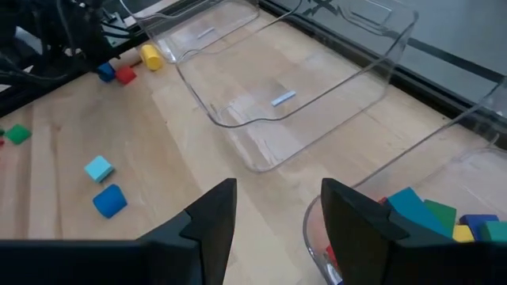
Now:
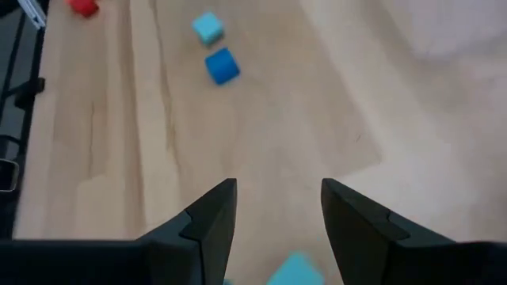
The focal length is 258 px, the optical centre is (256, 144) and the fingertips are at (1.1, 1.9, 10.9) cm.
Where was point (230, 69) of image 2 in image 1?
[118, 202]
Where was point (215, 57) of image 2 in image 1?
[102, 195]
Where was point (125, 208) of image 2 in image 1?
out of view
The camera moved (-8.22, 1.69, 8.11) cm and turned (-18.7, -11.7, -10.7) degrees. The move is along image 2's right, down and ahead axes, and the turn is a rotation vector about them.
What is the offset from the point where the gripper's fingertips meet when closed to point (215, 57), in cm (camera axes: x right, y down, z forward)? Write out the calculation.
In image 1: (102, 195)
Lens distortion: small
Corrected for the turn = (102, 195) rotated by (18.7, 11.7, 10.7) degrees = (167, 87)
Shift in x = 167 - 215 = -48 px
Pixels from centre = 167 - 256 = -89 px
Depth = (focal length * move right - pixels from centre * move ahead) / shift = (258 * (-8.22) - (-89) * 8.11) / (-48) = (-2120.76 - (-721.79)) / (-48) = -1398.97 / (-48) = 29.1 cm
Right of the camera = (x - centre x) * depth / focal length = (215 - 256) * 29.1 / 258 = -4.6 cm
Down from the camera = (y - centre y) * depth / focal length = (57 - 144) * 29.1 / 258 = -9.8 cm
From the fingertips = (right, down, depth) - fingertips = (-4.6, -9.8, 29.1) - (1.1, 1.9, 10.9) = (-5.7, -11.7, 18.2) cm
Between the fingers? no
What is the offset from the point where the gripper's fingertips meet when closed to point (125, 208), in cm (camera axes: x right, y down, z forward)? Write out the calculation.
In image 1: out of view, so can't triangulate
Estimated depth ≈ 27.4 cm
Right of the camera = (x - centre x) * depth / focal length = (125 - 256) * 27.4 / 258 = -13.9 cm
Down from the camera = (y - centre y) * depth / focal length = (208 - 144) * 27.4 / 258 = 6.8 cm
From the fingertips = (right, down, depth) - fingertips = (-13.9, 6.8, 27.4) - (1.1, 1.9, 10.9) = (-15.0, 4.9, 16.5) cm
Between the fingers? no
